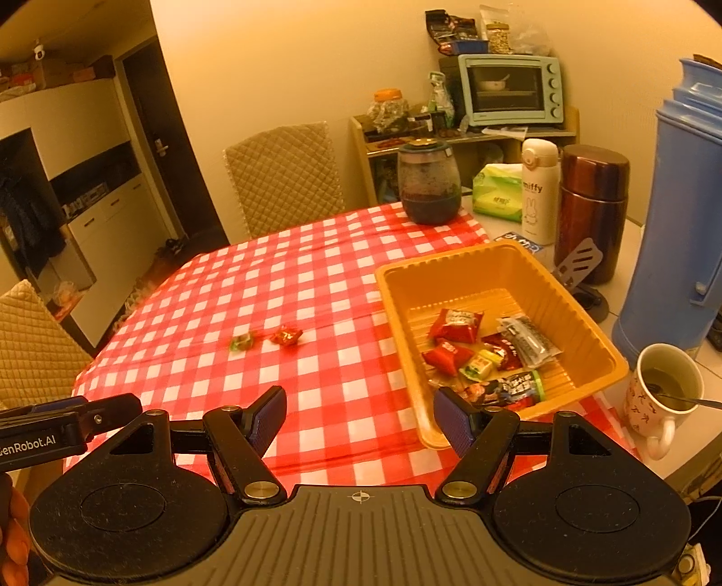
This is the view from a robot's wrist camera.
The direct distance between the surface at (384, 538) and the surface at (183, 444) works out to 6.5cm.
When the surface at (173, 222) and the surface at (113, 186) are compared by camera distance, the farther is the surface at (173, 222).
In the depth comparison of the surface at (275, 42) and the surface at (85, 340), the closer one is the surface at (275, 42).
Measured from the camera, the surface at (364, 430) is 34.0cm away.
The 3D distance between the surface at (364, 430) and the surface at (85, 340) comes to 230.5cm.
